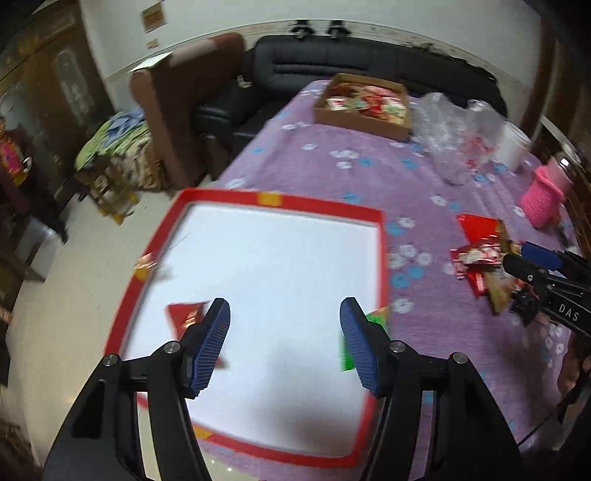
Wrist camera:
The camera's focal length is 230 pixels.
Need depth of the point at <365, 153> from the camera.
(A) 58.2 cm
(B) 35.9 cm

(B)

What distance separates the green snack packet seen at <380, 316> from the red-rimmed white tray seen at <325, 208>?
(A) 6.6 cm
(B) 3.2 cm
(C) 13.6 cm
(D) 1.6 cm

(C)

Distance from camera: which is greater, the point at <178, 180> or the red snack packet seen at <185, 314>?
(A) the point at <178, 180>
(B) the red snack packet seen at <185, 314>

(A)

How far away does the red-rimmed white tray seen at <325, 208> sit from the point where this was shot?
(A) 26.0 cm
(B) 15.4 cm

(A)

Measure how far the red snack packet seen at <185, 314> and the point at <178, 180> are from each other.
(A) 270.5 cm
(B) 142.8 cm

(B)

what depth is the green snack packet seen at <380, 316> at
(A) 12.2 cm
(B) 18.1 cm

(B)

